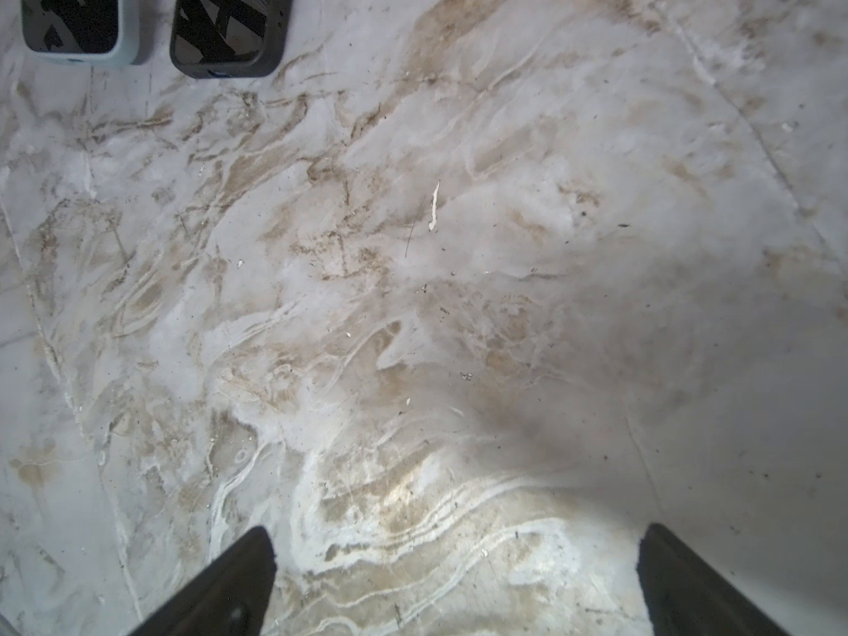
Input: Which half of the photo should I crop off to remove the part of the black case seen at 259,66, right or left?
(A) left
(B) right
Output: A
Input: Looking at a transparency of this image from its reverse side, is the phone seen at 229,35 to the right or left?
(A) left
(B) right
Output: B
